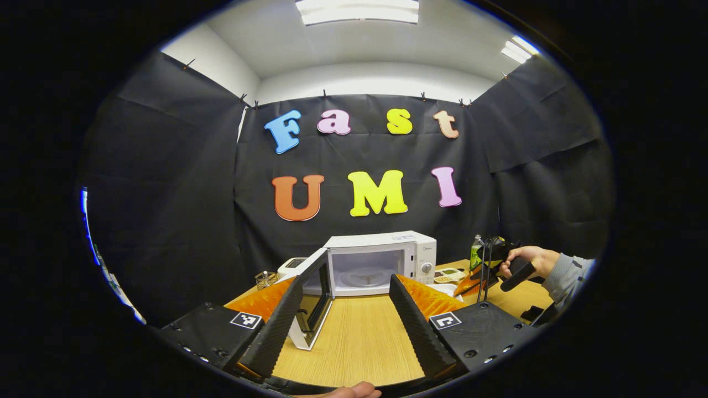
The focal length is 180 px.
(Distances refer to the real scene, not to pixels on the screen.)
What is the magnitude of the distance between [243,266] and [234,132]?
95.0cm

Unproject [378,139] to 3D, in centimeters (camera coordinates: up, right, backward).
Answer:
(45.4, 17.5, -104.0)

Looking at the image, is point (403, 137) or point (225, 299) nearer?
point (225, 299)

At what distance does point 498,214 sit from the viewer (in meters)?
0.906

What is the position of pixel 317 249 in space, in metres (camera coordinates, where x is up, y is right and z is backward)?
(-0.295, -0.184, -0.943)

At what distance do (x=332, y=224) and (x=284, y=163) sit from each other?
0.502 m

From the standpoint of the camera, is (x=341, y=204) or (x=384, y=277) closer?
(x=384, y=277)

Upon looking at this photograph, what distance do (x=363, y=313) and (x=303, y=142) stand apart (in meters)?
1.055

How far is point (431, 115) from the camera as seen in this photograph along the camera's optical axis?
105.3cm

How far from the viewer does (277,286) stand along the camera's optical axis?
115 millimetres

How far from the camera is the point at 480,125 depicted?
970mm

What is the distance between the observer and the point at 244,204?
91.0 centimetres

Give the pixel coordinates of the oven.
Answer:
[381, 260]

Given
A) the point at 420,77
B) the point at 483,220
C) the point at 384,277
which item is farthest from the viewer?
the point at 420,77

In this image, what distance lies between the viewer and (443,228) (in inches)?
37.16

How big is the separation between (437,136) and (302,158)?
2.964 feet

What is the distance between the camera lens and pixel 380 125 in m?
1.048

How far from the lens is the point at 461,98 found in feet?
3.728
